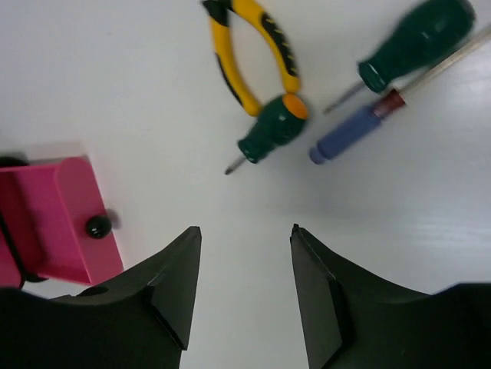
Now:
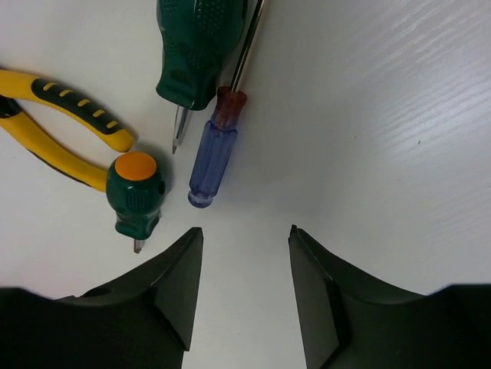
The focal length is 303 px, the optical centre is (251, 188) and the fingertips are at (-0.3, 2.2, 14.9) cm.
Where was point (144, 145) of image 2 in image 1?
[301, 96]
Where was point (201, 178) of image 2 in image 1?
[328, 141]
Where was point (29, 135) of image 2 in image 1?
[224, 44]
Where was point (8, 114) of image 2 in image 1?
[222, 23]
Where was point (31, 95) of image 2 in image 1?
[255, 20]
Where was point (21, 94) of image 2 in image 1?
[247, 16]
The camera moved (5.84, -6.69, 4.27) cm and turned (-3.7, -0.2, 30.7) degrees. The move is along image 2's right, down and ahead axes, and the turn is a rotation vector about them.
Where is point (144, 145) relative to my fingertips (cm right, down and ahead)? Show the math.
Match in image 1: (301, 96)
Lens distortion: small
Without the rotation = (301, 96) rotated by (3.7, 0.2, -30.7) degrees = (243, 62)
Shift in x = 243 - 144 = 99 px
Pixels from centre = 243 - 251 = -8 px
Depth = (focal length × move right - pixels from centre × move ahead) / shift = (303 × 5.84 - (-8) × 4.27) / 99 = (1769.52 - (-34.16)) / 99 = 1803.68 / 99 = 18.2 cm
Right of the camera = (x - centre x) × depth / focal length = (144 - 251) × 18.2 / 303 = -6.4 cm
Down from the camera = (y - centre y) × depth / focal length = (145 - 188) × 18.2 / 303 = -2.6 cm
From the fingertips = (right, down, depth) - fingertips = (-6.4, -2.6, 18.2) - (-0.3, 2.2, 14.9) = (-6.1, -4.8, 3.3) cm
Between the fingers? no
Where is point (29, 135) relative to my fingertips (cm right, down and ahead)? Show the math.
Match in image 1: (224, 44)
Lens distortion: small
Without the rotation = (224, 44) rotated by (3.7, 0.2, -30.7) degrees = (147, 55)
Shift in x = 147 - 29 = 118 px
Pixels from centre = 147 - 251 = -104 px
Depth = (focal length × move right - pixels from centre × move ahead) / shift = (303 × 5.84 - (-104) × 4.27) / 118 = (1769.52 - (-444.08)) / 118 = 2213.6 / 118 = 18.8 cm
Right of the camera ≈ -14.0 cm
Down from the camera ≈ -3.3 cm
From the fingertips = (right, down, depth) - fingertips = (-14.0, -3.3, 18.8) - (-0.3, 2.2, 14.9) = (-13.7, -5.5, 3.9) cm
Between the fingers? no
